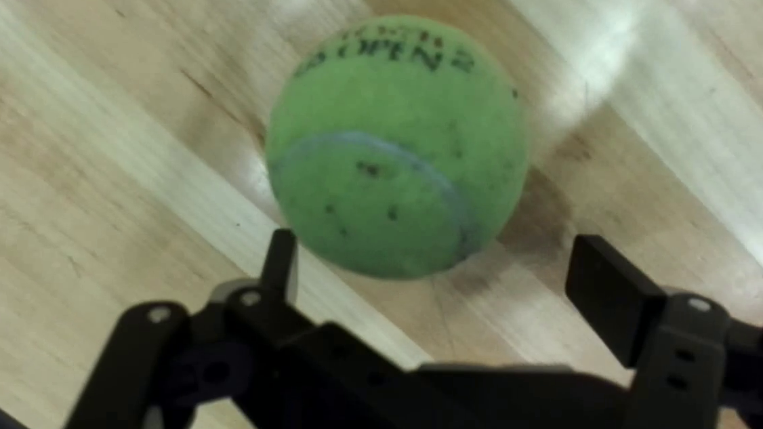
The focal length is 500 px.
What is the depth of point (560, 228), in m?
0.17
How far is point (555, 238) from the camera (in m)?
0.17
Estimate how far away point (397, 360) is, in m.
0.21
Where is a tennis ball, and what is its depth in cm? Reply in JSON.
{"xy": [397, 154], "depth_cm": 9.3}
